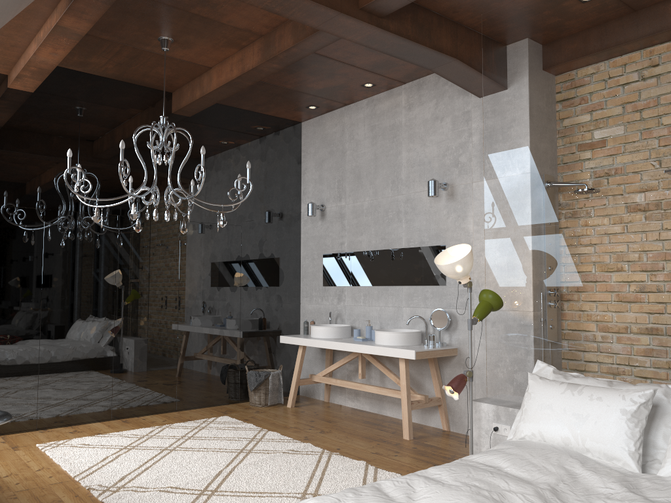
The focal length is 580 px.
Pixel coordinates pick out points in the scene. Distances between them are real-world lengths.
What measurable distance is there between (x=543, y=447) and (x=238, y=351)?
13.5 feet

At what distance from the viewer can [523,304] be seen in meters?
4.03

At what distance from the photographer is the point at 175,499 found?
3476 mm

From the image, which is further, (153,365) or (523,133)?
(153,365)

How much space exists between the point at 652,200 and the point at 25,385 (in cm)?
516

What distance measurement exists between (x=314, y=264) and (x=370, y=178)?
52.3 inches

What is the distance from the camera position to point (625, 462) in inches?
112

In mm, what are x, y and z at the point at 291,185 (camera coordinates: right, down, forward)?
(-534, -808, 7126)

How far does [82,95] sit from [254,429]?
3562mm

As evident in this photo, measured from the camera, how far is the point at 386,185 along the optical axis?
6039 mm

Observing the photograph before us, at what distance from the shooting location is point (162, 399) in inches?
234

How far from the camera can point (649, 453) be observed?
297 cm

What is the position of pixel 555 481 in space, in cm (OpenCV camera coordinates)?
(101, 105, 266)

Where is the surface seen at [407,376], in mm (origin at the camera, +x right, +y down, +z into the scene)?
(632, 1096, 5075)

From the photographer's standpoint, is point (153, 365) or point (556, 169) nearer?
point (556, 169)

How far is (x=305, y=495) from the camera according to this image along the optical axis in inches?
140

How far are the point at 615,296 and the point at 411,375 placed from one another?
8.20ft

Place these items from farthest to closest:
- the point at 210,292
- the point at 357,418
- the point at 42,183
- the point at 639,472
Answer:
the point at 210,292, the point at 357,418, the point at 42,183, the point at 639,472

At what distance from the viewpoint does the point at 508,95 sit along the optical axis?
4203 millimetres

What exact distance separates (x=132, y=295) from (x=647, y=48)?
4.83m

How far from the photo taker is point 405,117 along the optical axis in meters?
5.87

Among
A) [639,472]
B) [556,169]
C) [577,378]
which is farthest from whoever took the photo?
[556,169]

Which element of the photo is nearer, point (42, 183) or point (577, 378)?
point (577, 378)
